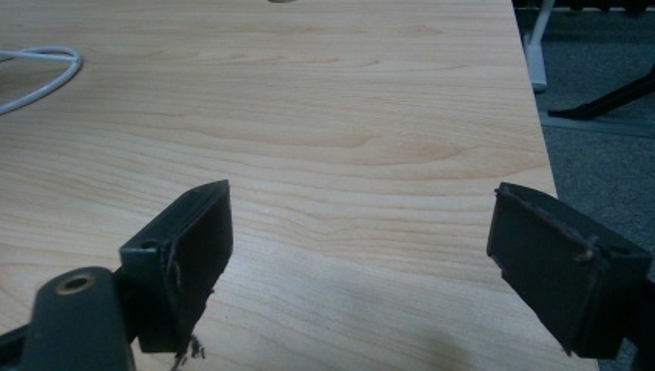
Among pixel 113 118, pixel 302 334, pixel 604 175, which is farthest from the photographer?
pixel 604 175

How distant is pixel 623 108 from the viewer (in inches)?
44.22

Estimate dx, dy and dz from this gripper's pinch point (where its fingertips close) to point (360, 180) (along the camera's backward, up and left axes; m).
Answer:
(-0.061, 0.009, -0.009)

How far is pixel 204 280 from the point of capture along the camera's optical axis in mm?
79

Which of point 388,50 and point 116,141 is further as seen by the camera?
point 388,50

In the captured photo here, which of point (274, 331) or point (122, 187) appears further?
point (122, 187)

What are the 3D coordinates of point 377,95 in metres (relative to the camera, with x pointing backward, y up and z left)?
(-0.230, 0.062, -0.035)

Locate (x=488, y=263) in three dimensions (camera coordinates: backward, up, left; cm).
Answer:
(-13.4, -3.1, -6.5)

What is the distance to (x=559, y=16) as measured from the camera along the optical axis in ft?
5.596

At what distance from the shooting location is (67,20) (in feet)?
1.376

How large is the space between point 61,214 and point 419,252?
18.2cm

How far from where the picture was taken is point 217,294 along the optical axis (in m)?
0.135

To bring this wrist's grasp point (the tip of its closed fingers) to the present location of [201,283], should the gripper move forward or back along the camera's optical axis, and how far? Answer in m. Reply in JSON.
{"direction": "back", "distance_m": 0.034}

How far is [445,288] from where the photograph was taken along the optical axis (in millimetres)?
128

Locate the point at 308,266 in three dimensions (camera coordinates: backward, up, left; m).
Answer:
(-0.140, -0.034, 0.008)

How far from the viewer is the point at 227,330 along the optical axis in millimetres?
124

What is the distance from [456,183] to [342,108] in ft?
0.301

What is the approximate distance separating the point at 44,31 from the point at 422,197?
488 mm

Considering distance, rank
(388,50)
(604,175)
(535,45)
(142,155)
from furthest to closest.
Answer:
(535,45)
(604,175)
(388,50)
(142,155)

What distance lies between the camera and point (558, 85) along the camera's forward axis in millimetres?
1262

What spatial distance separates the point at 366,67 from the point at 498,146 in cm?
12.2

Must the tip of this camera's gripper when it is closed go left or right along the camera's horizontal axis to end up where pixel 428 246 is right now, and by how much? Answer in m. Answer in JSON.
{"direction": "right", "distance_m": 0.034}

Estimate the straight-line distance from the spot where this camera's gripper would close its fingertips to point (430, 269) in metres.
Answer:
0.048

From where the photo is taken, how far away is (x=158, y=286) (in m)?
0.063

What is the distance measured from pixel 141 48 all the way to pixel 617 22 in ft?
6.982

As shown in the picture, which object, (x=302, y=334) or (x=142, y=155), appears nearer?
(x=302, y=334)
